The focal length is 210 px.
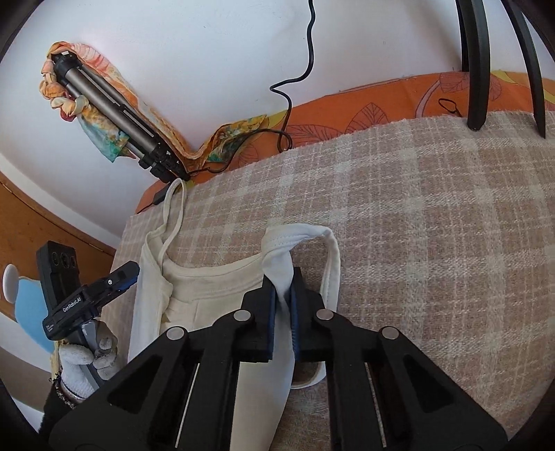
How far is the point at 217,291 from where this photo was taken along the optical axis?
0.15 m

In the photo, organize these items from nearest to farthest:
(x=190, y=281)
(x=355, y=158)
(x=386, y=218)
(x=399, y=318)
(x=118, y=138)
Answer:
(x=399, y=318), (x=386, y=218), (x=355, y=158), (x=190, y=281), (x=118, y=138)

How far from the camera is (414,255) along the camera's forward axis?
91 mm

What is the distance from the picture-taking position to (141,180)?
43.7 cm

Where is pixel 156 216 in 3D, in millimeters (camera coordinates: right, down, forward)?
(-200, -7, 312)

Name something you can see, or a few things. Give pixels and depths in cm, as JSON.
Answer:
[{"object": "tripod", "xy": [114, 115], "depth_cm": 19.8}]

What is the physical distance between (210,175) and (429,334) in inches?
10.45

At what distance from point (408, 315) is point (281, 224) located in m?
0.10

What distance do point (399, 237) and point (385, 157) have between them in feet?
0.19

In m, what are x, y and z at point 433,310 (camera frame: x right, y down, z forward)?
(0.072, 0.041, 0.074)

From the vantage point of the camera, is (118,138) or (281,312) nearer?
(281,312)

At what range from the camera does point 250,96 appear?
0.22 meters

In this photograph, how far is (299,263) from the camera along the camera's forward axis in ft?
0.41

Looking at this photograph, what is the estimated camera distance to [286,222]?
0.479 feet

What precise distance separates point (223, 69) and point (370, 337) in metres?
0.25

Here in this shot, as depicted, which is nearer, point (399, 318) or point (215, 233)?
point (399, 318)

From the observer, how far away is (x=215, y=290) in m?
0.16

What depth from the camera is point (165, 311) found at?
0.586 ft
